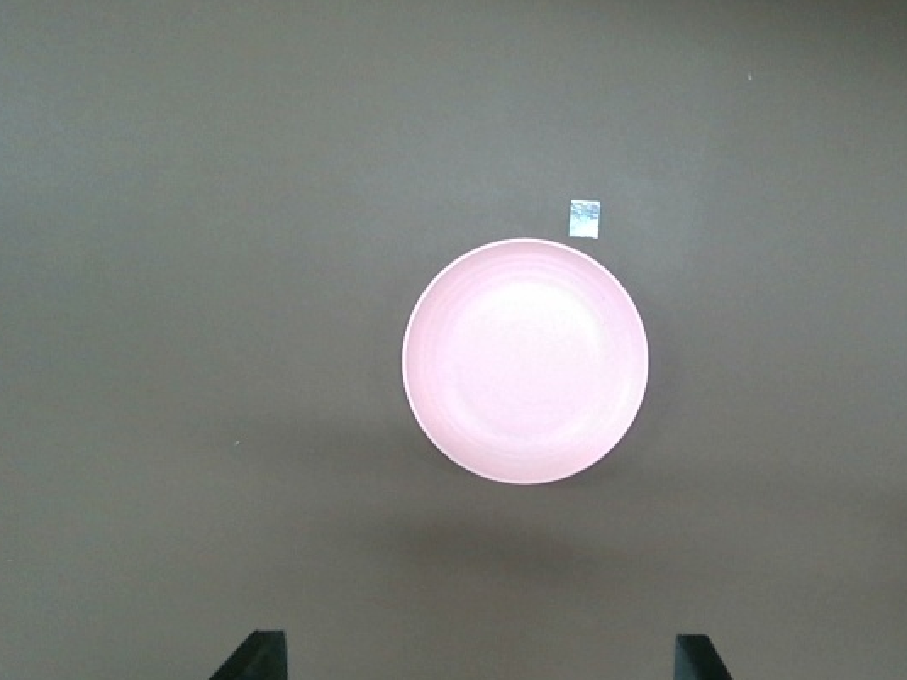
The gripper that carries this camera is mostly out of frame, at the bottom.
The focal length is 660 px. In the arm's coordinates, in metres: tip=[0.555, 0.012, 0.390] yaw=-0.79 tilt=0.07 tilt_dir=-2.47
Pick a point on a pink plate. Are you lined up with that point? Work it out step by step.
Pink plate: pixel (524, 360)
Spot straight below the gripper: (515, 401)
Gap right in the image ≈ 0.008 m
Gap up in the image ≈ 0.035 m
Image right, in the arm's axes = (cos(yaw), sin(yaw)) = (cos(-0.79), sin(-0.79)) = (0.704, -0.710)
Image up, in the arm's axes = (-sin(yaw), cos(yaw)) = (0.710, 0.704)
Move = gap right × image right + gap up × image up = 0.008 × (0.704, -0.710) + 0.035 × (0.710, 0.704) = (0.030, 0.019) m
Goal = tip + move = (0.555, 0.012) + (0.030, 0.019) = (0.585, 0.031) m
Distance to move = √(0.030² + 0.019²) = 0.036 m
Lined up (within 0.02 m)? 0.036 ≥ 0.02, so no
